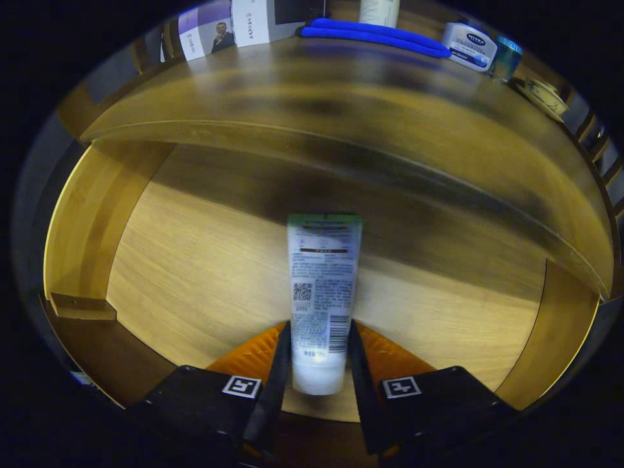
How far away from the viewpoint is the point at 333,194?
161 mm

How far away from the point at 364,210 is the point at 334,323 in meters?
0.095

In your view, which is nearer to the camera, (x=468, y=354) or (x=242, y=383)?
(x=242, y=383)

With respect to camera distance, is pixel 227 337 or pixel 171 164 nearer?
pixel 227 337

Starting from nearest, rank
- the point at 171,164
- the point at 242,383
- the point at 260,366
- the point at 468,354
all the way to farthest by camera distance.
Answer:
the point at 242,383 → the point at 260,366 → the point at 468,354 → the point at 171,164

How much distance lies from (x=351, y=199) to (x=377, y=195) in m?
0.021

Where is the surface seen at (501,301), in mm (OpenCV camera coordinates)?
(171, 69, 126)

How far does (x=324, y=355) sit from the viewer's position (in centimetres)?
10.3

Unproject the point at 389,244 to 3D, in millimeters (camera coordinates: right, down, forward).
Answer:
(56, 8, 148)

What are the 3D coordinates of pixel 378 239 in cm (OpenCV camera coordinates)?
(4.8, 0.4, 14.9)

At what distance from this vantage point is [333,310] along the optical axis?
0.337 feet

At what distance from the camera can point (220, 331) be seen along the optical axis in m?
0.135

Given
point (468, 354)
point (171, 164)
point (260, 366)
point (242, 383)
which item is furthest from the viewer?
point (171, 164)

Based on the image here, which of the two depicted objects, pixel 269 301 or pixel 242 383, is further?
pixel 269 301

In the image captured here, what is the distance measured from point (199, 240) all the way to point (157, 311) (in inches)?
3.43

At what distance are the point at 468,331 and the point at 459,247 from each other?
0.082 meters

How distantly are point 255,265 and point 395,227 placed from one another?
0.108 metres

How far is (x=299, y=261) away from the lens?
0.103 meters

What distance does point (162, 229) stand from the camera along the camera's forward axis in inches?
6.49

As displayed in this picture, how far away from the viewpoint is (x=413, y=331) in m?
0.127

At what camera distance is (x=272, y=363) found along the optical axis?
0.082 metres

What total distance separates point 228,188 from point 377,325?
17.1cm

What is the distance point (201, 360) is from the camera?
12.7cm
